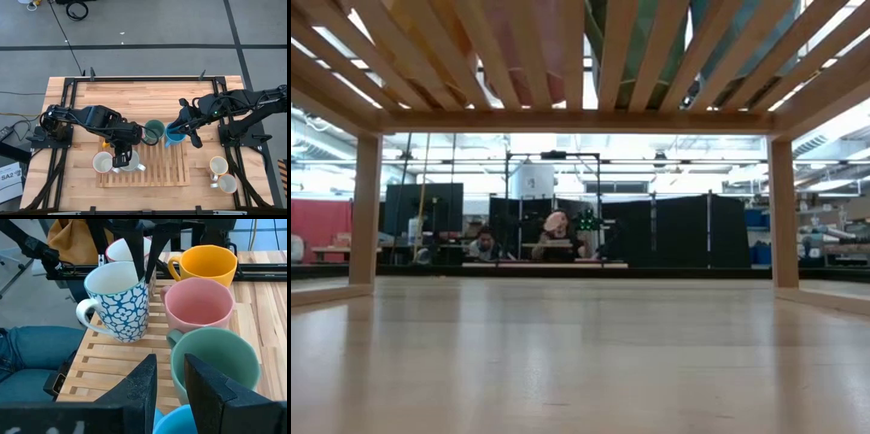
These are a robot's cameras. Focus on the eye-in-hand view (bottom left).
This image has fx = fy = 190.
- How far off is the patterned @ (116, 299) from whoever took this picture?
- 0.239 meters
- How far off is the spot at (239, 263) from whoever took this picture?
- 0.685 meters
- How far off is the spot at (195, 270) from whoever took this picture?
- 0.336 meters
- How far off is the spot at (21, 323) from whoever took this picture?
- 1.815 meters
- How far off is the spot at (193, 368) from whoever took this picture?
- 0.089 meters
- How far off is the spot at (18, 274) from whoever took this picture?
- 2.337 meters
